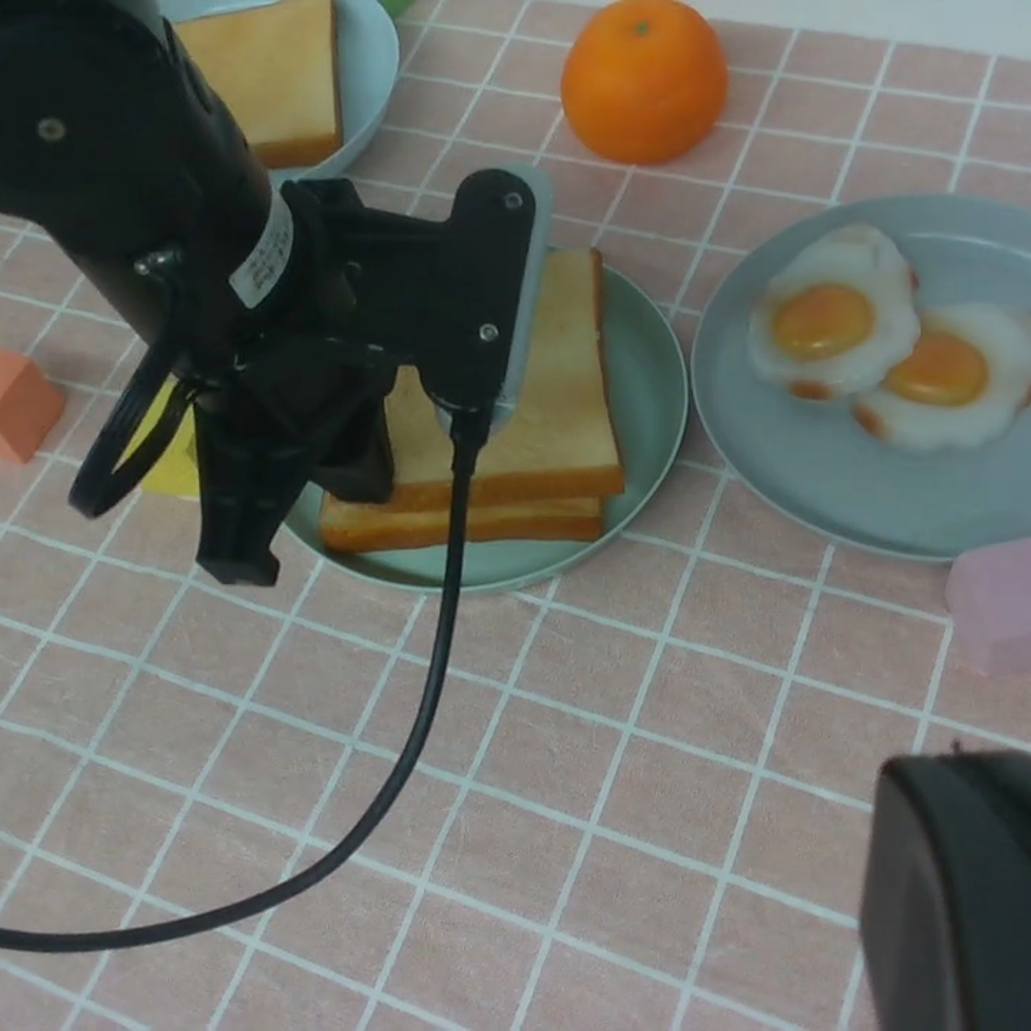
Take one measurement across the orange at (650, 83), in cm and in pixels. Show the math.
Actual size ≈ 7.7 cm
Edge pixels: (560, 83), (728, 83)
Apparent size = 728 - 560 = 168 px
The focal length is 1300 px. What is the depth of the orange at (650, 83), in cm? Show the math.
Distance from the camera = focal length × actual size / apparent size = 1300 × 7.7 / 168 = 59.6 cm
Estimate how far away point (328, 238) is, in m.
0.38
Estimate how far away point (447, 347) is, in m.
0.36
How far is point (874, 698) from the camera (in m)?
0.47
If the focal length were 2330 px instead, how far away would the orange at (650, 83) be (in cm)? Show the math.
Distance from the camera = focal length × actual size / apparent size = 2330 × 7.7 / 168 = 106.8 cm
